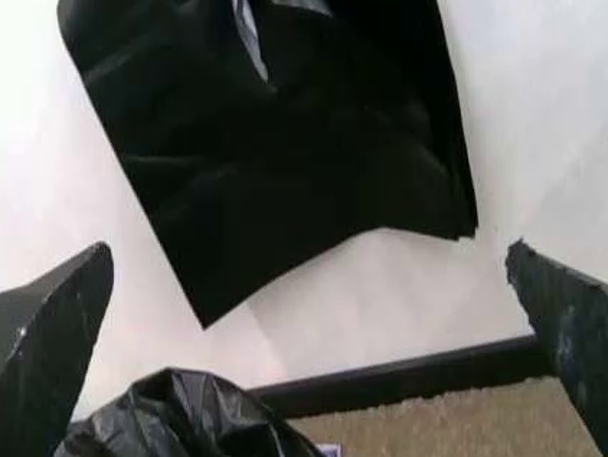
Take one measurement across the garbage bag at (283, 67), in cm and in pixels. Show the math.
True size ≈ 28.3 cm
Opposite edges: (106, 127), (439, 15)
Size in the image = √((439 − 106)² + (127 − 15)²) = 351 px
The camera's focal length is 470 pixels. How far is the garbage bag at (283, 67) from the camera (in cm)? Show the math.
Depth = focal length × true size / size in the image = 470 × 28.3 / 351 = 37.9 cm
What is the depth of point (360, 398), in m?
0.636
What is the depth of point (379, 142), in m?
0.409
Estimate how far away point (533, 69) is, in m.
0.403
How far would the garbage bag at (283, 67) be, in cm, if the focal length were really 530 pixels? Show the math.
Depth = focal length × true size / size in the image = 530 × 28.3 / 351 = 42.7 cm
